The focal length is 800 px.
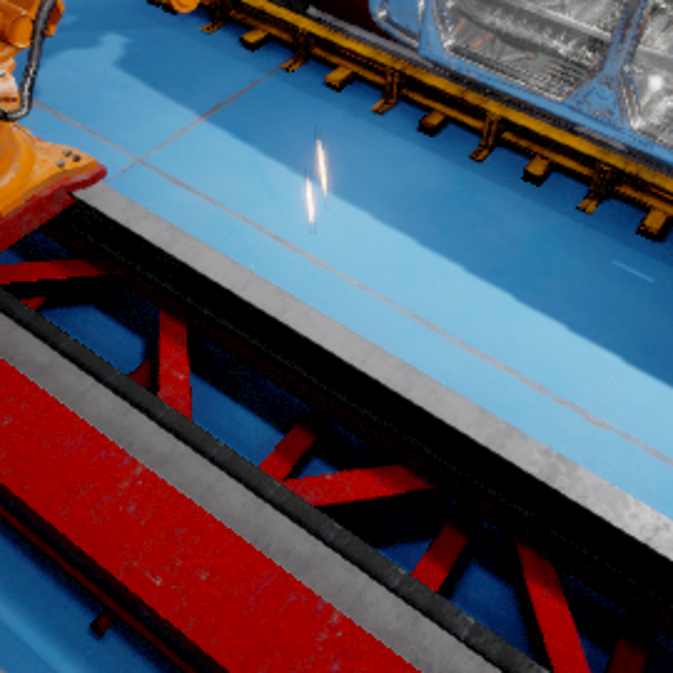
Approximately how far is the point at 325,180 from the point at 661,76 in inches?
74.2

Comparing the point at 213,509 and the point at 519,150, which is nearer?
the point at 213,509

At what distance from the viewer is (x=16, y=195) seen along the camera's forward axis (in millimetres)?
3189

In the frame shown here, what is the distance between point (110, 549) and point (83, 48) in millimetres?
3468

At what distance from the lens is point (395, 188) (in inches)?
158

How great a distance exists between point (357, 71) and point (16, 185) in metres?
2.12

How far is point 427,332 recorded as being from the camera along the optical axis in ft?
11.3

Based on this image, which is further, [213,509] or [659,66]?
[659,66]

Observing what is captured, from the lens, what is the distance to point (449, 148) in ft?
13.9

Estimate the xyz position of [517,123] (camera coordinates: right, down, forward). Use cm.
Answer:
(96, -114, 404)

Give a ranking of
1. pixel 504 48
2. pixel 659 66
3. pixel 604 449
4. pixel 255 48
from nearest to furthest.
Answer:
pixel 604 449 < pixel 659 66 < pixel 504 48 < pixel 255 48

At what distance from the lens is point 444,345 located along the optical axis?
11.2 ft

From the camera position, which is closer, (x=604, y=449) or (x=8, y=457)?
(x=8, y=457)

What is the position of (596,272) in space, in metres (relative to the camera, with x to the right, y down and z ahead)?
(1.24, -0.32, 3.70)

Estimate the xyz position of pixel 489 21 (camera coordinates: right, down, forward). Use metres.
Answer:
(0.90, -1.85, 4.37)

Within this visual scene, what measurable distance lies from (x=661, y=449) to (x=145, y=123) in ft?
9.90

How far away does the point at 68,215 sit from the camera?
136 inches

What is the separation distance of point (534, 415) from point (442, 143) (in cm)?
174

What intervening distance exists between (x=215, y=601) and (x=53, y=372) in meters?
1.08

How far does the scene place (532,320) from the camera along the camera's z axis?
3509 mm

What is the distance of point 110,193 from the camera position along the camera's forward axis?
11.0 feet

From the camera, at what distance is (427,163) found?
4142 millimetres

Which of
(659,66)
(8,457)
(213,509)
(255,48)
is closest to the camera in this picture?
(8,457)
